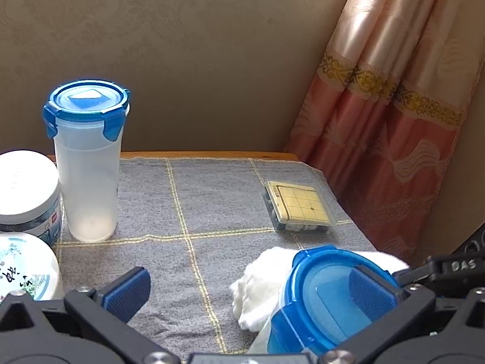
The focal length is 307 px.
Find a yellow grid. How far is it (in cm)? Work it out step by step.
Position in the image: (302, 204)
Edges: (265, 205), (326, 208)
Size in pixels = √((326 - 265)² + (208 - 205)²) = 61 px
Actual size ≈ 9.2 cm
Distance = focal length × actual size / size in pixels = 307 × 9.2 / 61 = 46.3 cm
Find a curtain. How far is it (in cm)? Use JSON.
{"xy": [396, 85], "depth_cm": 69.9}
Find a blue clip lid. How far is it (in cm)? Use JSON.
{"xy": [325, 305], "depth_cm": 14.1}
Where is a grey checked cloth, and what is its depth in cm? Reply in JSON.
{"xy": [187, 200], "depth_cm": 41.4}
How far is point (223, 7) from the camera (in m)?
0.553
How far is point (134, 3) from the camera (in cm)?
47.2
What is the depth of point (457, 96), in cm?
76.5
